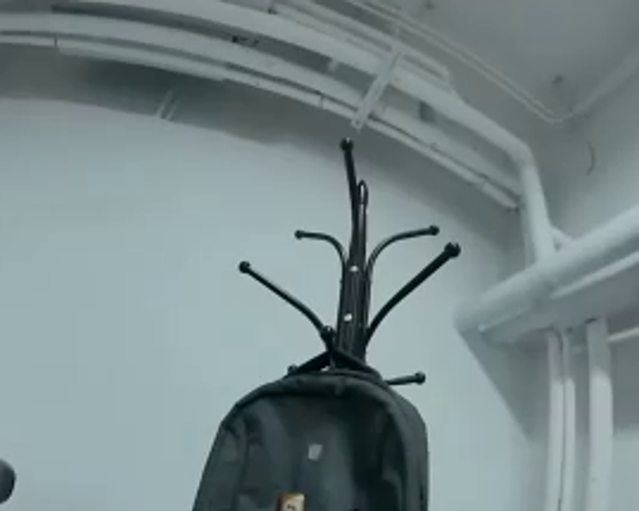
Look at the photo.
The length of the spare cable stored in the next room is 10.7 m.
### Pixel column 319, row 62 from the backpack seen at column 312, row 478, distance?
About 5.6ft

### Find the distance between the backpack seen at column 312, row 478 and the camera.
About 1.3ft

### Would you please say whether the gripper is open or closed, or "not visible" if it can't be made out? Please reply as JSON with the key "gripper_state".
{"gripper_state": "not visible"}

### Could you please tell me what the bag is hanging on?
A black coat rack

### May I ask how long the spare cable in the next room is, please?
10.7 m

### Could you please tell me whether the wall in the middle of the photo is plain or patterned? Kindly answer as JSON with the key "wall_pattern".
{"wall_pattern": "plain"}

